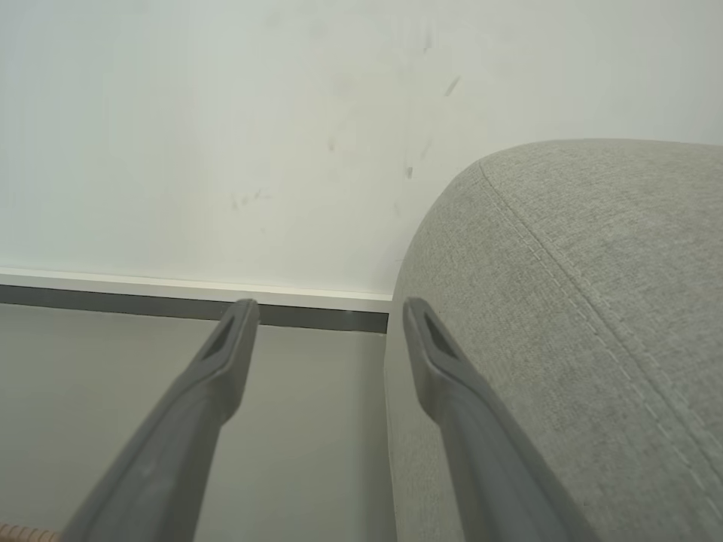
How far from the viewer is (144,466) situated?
58 mm

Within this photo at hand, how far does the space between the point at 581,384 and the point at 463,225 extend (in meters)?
0.130

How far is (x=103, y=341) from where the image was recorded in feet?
1.575

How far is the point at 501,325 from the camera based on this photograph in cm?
16.0

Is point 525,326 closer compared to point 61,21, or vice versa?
point 525,326

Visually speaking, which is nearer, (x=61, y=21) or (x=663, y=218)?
(x=663, y=218)

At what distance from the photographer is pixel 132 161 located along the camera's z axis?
0.426 m

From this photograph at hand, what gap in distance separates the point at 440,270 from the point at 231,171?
0.306m

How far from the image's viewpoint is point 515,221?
0.625 feet

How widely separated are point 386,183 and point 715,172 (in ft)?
0.982

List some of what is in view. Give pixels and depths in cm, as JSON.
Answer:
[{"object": "dark baseboard", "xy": [86, 302], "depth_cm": 53.0}]

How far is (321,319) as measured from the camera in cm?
53.6

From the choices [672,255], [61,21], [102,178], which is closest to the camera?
[672,255]

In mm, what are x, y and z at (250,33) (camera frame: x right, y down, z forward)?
(-108, -231, 362)

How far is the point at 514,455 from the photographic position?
0.203 feet

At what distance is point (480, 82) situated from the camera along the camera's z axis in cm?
38.4

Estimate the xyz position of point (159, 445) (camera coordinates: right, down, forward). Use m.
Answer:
(-0.037, 0.032, 0.063)

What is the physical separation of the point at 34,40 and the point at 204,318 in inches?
14.66
